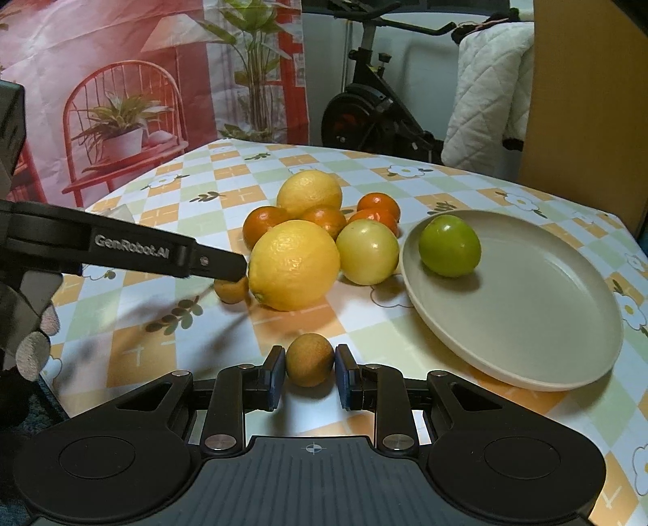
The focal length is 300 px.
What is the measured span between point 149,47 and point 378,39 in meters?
1.110

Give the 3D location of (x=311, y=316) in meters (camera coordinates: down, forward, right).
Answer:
(0.022, 0.207, -0.001)

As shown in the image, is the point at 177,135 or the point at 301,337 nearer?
the point at 301,337

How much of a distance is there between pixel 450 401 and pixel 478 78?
2.784 ft

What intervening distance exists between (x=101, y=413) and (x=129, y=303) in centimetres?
19.5

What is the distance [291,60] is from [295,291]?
1141 mm

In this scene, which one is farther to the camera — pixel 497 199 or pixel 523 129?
pixel 523 129

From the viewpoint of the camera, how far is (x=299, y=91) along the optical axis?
1024 millimetres

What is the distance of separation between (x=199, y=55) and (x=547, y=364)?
3.727 feet

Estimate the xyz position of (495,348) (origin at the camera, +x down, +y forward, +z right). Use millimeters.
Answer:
(42, 167, 118)

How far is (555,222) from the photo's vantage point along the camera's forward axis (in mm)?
301

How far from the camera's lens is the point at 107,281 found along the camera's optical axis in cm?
24.7

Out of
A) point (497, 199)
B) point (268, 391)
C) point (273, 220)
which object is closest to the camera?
point (268, 391)

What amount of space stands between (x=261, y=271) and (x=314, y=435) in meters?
0.099

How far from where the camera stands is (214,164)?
0.490 meters

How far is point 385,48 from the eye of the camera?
1153mm

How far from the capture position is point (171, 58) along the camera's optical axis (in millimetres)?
695

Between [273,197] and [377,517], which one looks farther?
[273,197]

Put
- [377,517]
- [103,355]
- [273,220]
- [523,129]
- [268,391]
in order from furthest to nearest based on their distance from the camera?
[523,129]
[273,220]
[103,355]
[268,391]
[377,517]

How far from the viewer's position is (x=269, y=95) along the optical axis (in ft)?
3.196

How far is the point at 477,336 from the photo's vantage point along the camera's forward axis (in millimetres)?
176

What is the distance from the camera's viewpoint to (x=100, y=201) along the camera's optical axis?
1.374ft

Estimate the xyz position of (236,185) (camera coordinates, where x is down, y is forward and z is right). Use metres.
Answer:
(-0.136, 0.399, -0.106)
